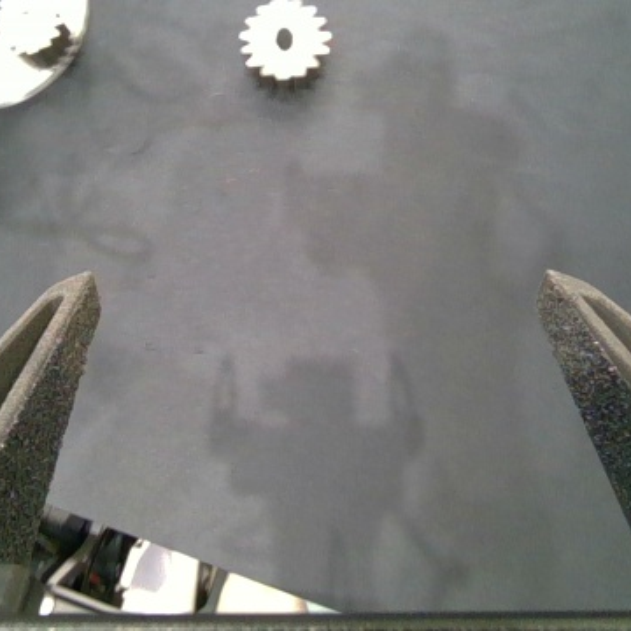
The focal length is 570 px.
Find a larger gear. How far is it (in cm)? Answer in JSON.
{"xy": [286, 37], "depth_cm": 34.6}
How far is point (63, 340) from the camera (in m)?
0.106
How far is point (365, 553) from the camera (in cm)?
34.8
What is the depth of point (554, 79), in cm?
35.4
